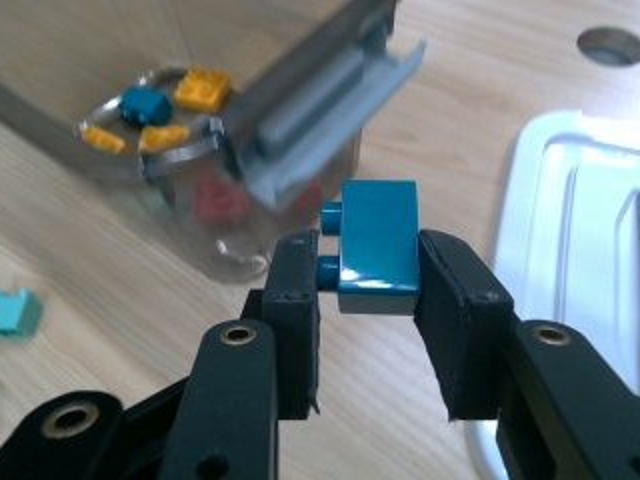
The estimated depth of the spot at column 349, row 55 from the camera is 17 cm.
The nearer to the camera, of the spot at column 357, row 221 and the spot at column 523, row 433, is the spot at column 523, row 433.
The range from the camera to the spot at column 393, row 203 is 10 cm.
